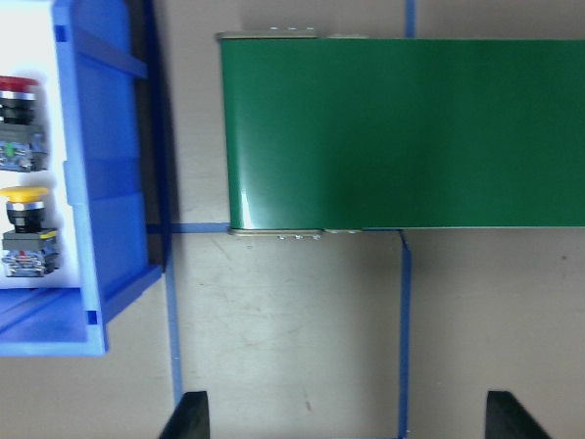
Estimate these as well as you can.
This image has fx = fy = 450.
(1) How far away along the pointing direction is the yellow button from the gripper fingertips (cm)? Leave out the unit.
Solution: 23.2
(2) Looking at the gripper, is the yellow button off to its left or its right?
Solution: left
